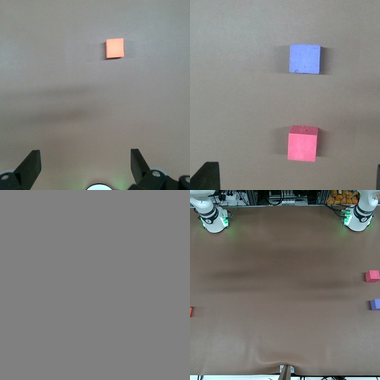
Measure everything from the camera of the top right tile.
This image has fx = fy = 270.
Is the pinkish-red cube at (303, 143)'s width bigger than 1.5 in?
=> yes
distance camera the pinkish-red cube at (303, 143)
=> 22.3 in or so.
